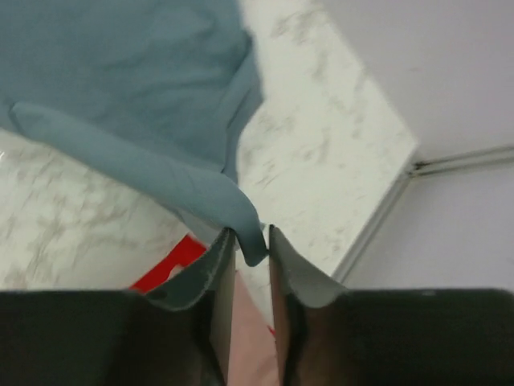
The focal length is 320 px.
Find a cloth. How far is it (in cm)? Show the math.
Location: (140, 88)
Opposite edges: (16, 132), (240, 132)
Size in pixels = 240 - 16 = 224 px
Real size ≈ 29.0 cm
Distance from the camera = focal length · real size / size in pixels = 320 · 29.0 / 224 = 41.4 cm
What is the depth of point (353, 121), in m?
0.607
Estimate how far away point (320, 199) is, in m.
0.554
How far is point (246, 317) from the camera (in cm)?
38.9
